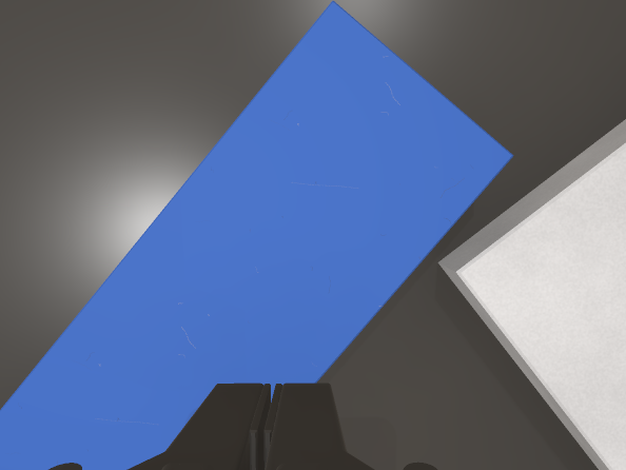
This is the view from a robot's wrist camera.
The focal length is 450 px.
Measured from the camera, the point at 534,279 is 0.117 m away.
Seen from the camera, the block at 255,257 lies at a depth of 0.112 m.
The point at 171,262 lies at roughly 0.113 m from the camera.
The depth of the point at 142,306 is 0.114 m.
